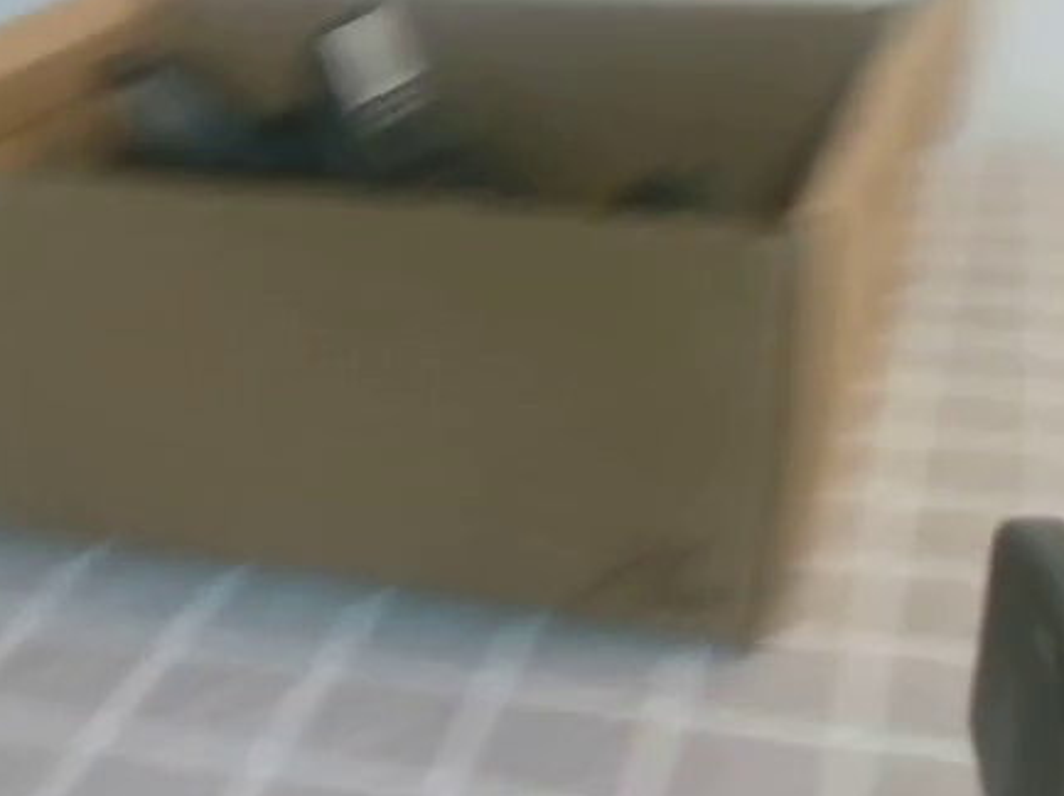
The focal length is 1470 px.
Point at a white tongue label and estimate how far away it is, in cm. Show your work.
Pixel: (372, 57)
Edge pixels: (354, 20), (387, 91)
Apparent size = √((387 − 354)² + (91 − 20)²) = 78 px
Physical size ≈ 2.9 cm
Depth = focal length × physical size ÷ apparent size = 1470 × 2.9 ÷ 78 = 54.7 cm
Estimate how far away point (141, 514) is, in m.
0.457
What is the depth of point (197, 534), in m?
0.453
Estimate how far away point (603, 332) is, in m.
0.377
